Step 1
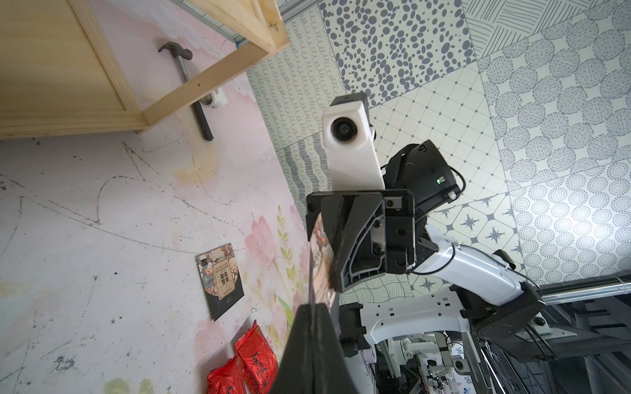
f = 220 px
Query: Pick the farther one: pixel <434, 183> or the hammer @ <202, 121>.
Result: the hammer @ <202, 121>
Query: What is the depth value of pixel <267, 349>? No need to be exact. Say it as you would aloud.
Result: thirty-six centimetres
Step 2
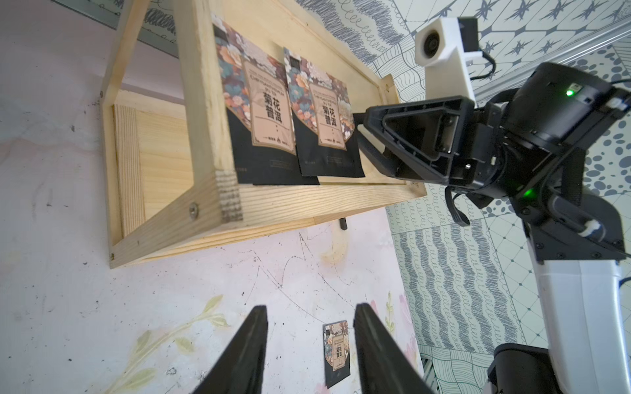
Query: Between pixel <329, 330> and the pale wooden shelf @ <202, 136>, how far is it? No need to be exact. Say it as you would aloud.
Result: forty-three centimetres
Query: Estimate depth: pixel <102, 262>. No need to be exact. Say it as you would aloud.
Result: twenty-two centimetres
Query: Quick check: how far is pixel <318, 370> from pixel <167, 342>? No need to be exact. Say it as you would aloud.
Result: twenty-six centimetres
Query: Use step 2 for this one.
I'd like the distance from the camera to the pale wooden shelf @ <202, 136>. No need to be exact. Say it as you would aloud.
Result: nine centimetres
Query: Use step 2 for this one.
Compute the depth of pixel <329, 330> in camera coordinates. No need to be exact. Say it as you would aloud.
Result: forty-two centimetres
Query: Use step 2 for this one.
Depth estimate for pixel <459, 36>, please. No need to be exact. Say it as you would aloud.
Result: twenty centimetres
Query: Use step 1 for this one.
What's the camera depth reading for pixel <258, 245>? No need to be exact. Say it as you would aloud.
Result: forty-seven centimetres
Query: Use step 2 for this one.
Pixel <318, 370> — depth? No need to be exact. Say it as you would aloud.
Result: thirty-eight centimetres
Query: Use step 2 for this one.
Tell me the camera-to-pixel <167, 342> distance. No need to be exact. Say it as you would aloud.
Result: twenty-four centimetres
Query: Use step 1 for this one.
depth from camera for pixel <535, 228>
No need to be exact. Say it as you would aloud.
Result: sixty-four centimetres
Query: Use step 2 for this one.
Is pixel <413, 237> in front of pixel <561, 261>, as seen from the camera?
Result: no
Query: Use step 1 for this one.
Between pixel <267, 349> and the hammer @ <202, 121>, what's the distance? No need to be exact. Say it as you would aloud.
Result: thirty-nine centimetres
